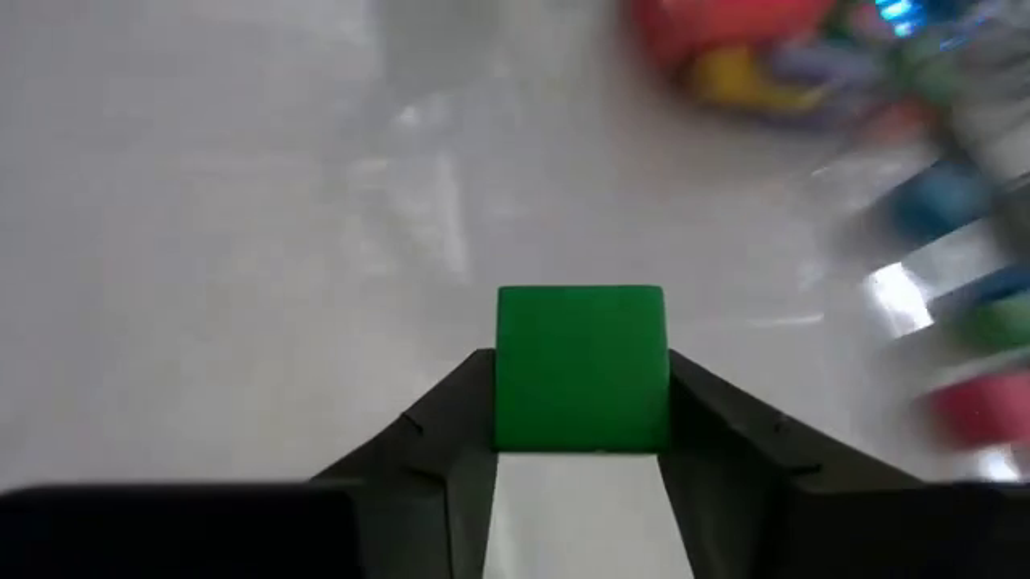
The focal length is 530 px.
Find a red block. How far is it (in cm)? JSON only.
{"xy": [982, 407], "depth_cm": 23.8}
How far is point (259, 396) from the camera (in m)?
0.167
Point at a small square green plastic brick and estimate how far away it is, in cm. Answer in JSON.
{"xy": [581, 385], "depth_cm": 8.8}
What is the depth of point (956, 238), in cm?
36.2
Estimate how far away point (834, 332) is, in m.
0.276
